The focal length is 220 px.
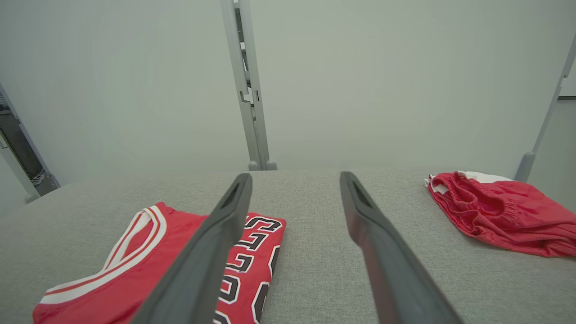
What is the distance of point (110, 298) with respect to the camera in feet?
0.660

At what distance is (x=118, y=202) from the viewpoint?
0.426 m

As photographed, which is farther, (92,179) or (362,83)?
(362,83)

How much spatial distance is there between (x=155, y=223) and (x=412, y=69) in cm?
77.2

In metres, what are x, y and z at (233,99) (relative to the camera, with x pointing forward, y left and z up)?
(0.769, 0.187, 0.219)

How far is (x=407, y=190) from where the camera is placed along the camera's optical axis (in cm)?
39.1

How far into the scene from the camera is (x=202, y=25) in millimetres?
677

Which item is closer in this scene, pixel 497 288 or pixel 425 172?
pixel 497 288

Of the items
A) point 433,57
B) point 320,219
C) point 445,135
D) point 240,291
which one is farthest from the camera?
point 445,135

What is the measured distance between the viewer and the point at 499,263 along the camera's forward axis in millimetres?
245

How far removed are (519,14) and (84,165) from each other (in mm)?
1660

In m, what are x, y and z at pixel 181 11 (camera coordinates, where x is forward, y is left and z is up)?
(0.664, 0.325, 0.463)

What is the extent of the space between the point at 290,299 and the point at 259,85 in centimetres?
65.3

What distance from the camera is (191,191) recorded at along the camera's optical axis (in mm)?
443

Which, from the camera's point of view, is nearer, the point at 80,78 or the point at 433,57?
the point at 433,57

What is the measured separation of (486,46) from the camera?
626mm

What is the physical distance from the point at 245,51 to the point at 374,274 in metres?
0.757

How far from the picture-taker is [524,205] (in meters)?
0.273

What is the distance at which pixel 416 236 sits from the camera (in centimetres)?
29.0

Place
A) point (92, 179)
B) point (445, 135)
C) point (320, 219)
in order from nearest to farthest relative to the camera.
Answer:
point (320, 219) < point (92, 179) < point (445, 135)

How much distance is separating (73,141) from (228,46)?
79.7cm

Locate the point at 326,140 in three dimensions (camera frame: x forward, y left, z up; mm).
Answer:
(800, -139, 79)

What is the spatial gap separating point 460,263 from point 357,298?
132mm
